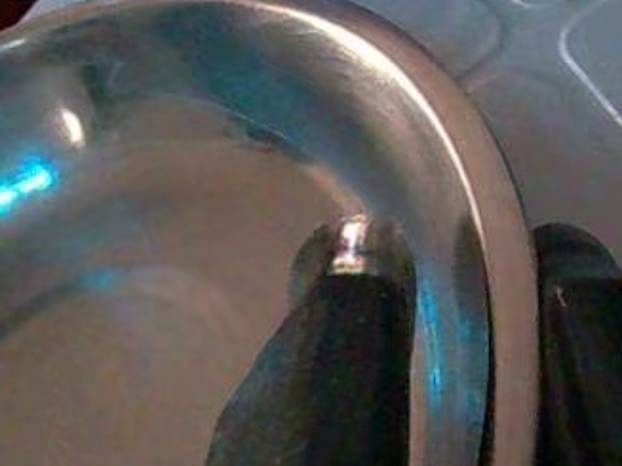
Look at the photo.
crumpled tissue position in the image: no crumpled tissue in this image
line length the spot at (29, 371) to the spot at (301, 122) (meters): 0.072
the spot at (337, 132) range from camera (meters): 0.136
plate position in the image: (54, 387)
